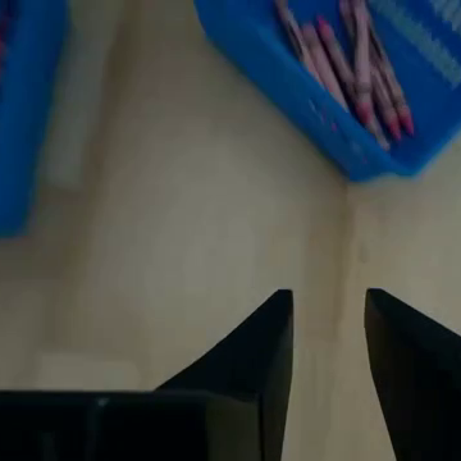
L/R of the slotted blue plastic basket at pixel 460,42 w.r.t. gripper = right
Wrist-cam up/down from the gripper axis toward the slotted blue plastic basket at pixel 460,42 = up
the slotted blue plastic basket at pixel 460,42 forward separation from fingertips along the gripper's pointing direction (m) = 0.153
